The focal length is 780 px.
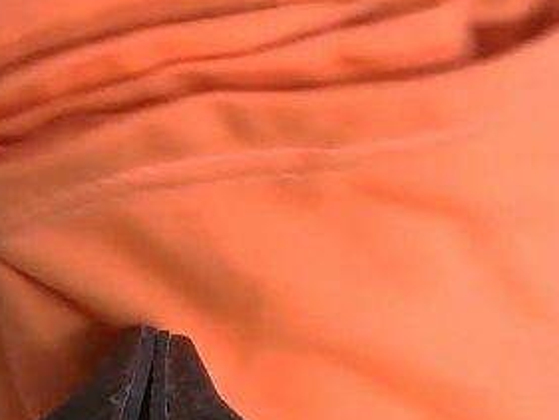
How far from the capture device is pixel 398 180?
18.1 centimetres

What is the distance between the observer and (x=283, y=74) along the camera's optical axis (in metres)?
0.16

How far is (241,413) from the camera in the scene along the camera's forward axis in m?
0.17

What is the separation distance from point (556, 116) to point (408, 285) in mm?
64

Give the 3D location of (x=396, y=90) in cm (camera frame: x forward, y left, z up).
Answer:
(17.4, -2.5, 2.6)

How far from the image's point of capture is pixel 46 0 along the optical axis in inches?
4.95

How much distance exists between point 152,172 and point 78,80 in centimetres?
2.0

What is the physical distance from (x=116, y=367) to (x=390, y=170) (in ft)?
0.28

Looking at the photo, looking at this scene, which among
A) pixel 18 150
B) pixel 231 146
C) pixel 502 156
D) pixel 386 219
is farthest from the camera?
pixel 502 156

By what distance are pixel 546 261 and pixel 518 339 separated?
0.077 ft

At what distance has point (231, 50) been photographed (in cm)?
15.0

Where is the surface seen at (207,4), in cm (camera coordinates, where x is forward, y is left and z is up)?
(14.7, 1.4, 3.8)

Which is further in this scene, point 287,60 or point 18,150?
point 287,60

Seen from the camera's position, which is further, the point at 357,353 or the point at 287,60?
the point at 357,353

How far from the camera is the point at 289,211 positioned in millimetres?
161

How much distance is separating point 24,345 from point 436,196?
10.5 centimetres

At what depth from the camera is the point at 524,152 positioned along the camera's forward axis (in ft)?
0.69

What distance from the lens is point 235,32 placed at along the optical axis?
0.489 feet

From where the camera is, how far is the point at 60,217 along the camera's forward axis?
0.413 feet

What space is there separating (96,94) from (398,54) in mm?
74

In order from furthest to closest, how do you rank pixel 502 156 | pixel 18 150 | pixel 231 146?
pixel 502 156, pixel 231 146, pixel 18 150

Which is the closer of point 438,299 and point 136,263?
point 136,263

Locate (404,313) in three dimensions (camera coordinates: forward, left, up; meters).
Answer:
(0.193, -0.030, -0.025)
